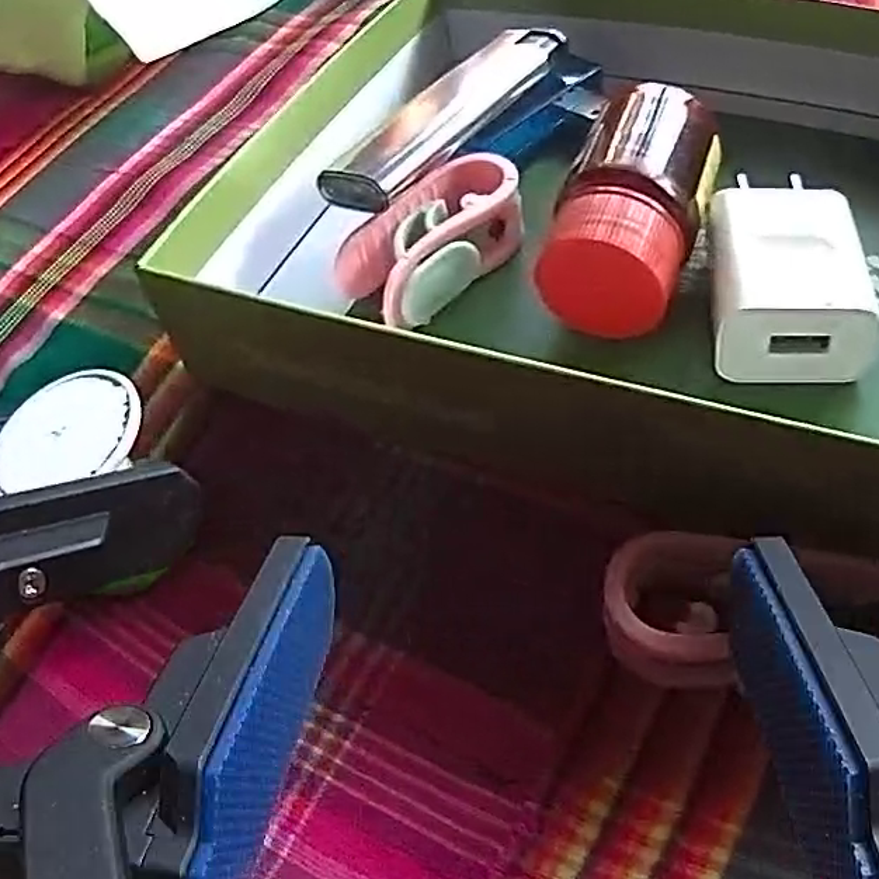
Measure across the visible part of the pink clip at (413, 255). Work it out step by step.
True span ≈ 4.6 cm
Endpoints: (350, 299), (519, 182)
Apparent span = sqrt((519 - 350)^2 + (299 - 182)^2) = 206 px
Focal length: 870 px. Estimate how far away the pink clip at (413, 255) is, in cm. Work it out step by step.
Distance = focal length * true span / apparent span = 870 * 4.6 / 206 = 19.4 cm
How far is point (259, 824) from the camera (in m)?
0.080
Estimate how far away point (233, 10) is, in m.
0.313
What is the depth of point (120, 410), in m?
0.143
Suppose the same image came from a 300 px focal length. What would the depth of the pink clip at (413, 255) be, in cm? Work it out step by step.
Distance = focal length * true span / apparent span = 300 * 4.6 / 206 = 6.7 cm
